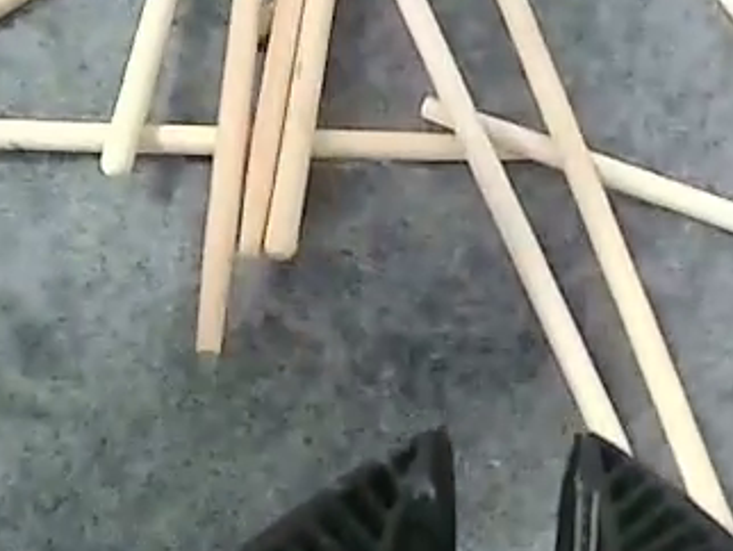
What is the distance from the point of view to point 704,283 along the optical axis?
0.641ft

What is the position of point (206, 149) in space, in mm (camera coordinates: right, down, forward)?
(-32, -25, 212)

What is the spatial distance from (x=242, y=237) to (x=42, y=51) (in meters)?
0.062

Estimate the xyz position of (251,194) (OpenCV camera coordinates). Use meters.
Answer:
(-0.022, -0.016, 0.206)

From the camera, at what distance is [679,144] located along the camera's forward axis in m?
0.206

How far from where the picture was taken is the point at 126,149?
8.30 inches

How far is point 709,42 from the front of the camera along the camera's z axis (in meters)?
0.212

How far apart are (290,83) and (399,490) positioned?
11.5 centimetres

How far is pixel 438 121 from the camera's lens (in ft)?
0.689

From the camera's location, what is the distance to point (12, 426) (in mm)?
201

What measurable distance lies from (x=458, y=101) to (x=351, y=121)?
23 mm

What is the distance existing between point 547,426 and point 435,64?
76 millimetres

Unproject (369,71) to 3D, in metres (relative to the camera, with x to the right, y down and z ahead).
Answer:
(0.001, -0.042, 0.218)

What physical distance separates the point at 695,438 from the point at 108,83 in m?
0.139

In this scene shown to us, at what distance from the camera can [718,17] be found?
0.702 feet

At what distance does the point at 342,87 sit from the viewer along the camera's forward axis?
217 mm

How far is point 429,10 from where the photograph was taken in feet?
0.704

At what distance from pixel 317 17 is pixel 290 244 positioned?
0.159 feet
